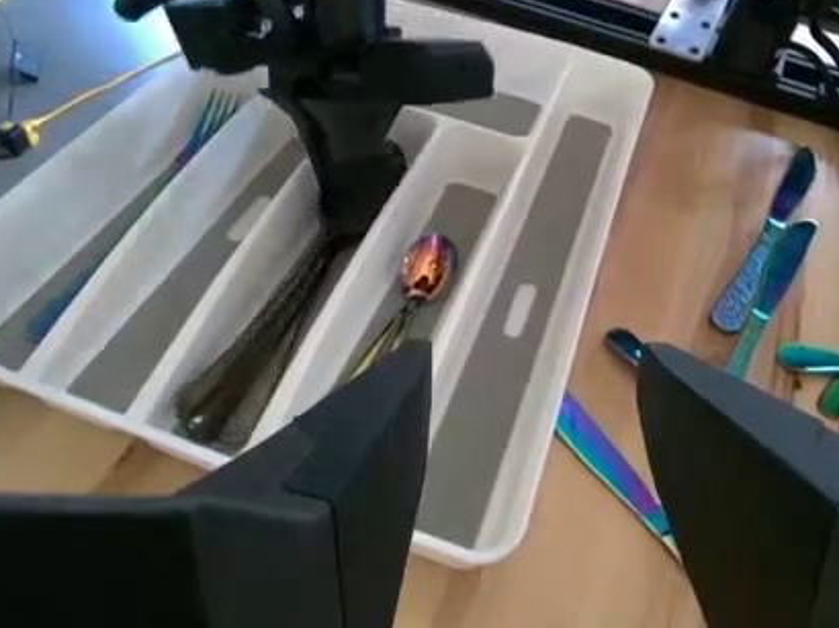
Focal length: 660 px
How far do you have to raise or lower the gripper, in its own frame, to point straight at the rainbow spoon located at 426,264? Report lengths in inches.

Move the gripper 2.9 inches down.

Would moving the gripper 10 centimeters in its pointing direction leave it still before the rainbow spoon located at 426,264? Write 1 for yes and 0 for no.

1

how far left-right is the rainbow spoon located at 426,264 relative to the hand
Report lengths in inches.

Close to 1.4 inches to the left.

